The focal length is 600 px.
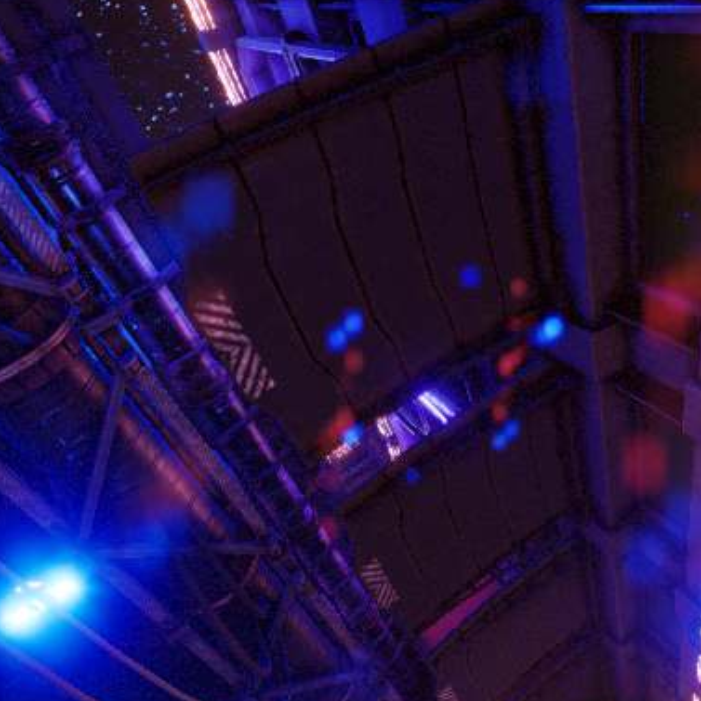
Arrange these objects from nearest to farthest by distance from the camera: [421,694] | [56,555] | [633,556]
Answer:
[633,556], [56,555], [421,694]

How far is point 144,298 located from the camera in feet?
35.8

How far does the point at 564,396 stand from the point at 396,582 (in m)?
4.12

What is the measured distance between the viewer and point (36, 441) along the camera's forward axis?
25.4ft

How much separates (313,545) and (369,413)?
883 cm

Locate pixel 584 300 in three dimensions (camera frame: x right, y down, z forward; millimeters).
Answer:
(3210, -675, 7774)

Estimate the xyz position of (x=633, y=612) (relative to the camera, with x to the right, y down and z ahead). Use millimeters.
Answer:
(6685, 6209, 12855)

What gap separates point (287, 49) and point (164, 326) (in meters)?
5.32

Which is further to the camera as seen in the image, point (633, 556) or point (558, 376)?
point (633, 556)

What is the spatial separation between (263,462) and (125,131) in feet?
22.9

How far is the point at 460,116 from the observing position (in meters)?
6.64

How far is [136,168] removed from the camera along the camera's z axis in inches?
216

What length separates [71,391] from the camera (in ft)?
25.2

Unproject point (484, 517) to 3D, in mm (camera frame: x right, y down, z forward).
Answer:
(2395, 2973, 10105)

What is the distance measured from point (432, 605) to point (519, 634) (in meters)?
3.70

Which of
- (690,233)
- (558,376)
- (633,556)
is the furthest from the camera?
(633,556)

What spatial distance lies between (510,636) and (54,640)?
35.2ft

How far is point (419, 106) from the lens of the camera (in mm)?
6422

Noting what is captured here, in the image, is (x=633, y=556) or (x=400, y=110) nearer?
(x=400, y=110)

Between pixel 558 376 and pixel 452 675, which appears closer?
pixel 558 376

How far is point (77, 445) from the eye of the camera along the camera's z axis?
25.9ft

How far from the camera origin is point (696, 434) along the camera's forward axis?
22.5ft

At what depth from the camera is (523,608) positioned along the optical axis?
1222cm
